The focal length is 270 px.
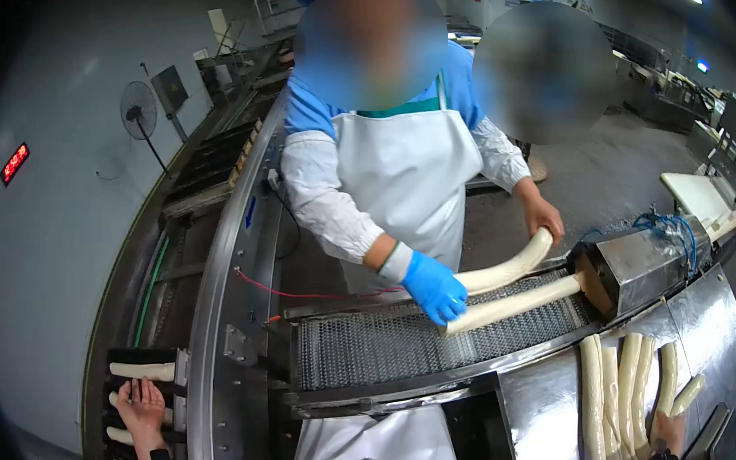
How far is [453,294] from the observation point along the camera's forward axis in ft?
1.434

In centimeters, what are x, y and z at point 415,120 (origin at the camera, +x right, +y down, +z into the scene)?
(8.2, -19.7, 45.6)

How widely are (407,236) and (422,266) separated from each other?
15.2 cm

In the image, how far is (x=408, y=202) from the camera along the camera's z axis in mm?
536

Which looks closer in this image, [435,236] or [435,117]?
[435,117]

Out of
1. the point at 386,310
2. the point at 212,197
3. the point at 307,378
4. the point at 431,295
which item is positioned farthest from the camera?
the point at 212,197

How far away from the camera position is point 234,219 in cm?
78.3

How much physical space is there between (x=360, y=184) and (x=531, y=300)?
1.449 ft

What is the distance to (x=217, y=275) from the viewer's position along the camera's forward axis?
2.134ft

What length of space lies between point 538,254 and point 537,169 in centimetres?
173.3

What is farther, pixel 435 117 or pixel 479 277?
pixel 479 277

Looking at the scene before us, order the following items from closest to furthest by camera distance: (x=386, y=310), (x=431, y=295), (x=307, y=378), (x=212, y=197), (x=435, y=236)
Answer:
(x=431, y=295) < (x=307, y=378) < (x=386, y=310) < (x=435, y=236) < (x=212, y=197)

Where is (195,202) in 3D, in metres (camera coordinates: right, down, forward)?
(-0.629, -0.111, 0.847)

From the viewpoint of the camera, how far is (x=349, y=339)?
539 millimetres

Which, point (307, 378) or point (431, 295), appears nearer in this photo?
point (431, 295)

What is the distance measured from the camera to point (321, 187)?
45.5 centimetres

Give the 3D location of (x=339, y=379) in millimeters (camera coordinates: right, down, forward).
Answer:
(-60, 294, 484)

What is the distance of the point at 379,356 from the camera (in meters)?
0.504

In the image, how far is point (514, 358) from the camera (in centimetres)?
45.0

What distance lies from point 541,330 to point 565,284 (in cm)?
12.3

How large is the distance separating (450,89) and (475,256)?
1.227m

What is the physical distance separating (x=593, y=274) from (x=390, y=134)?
0.550 metres

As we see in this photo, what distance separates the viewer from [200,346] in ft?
1.698
